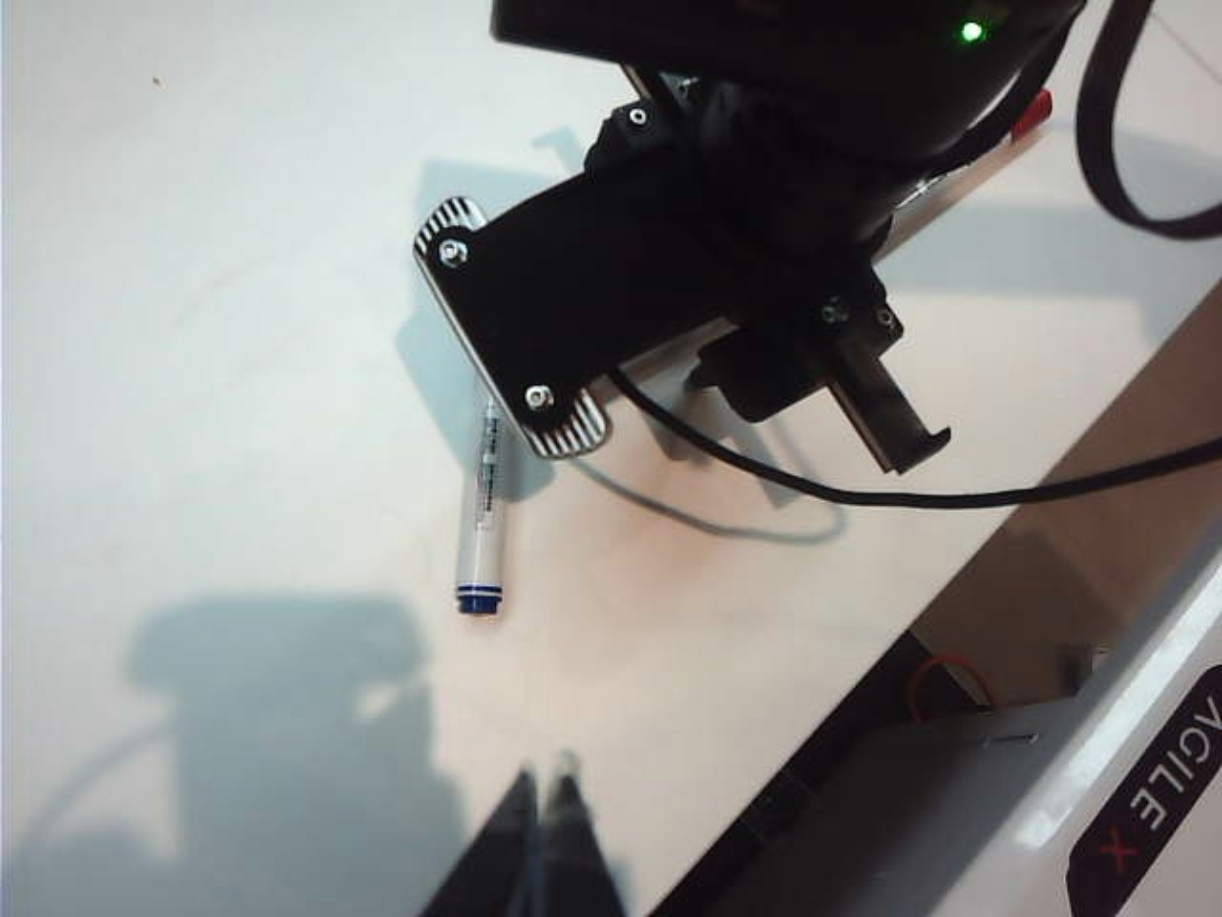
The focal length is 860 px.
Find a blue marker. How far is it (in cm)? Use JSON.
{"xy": [482, 535], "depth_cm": 30.6}
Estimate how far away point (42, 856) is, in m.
0.264
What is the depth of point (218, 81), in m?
0.343
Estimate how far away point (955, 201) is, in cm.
39.2
